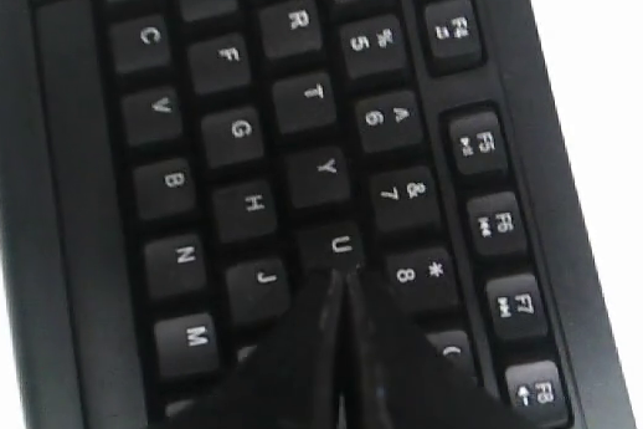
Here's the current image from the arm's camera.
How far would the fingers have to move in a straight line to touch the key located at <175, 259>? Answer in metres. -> 0.049m.
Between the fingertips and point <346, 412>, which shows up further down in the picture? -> Point <346, 412>.
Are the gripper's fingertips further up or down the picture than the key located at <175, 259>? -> Down.
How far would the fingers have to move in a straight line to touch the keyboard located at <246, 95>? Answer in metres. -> 0.065m.
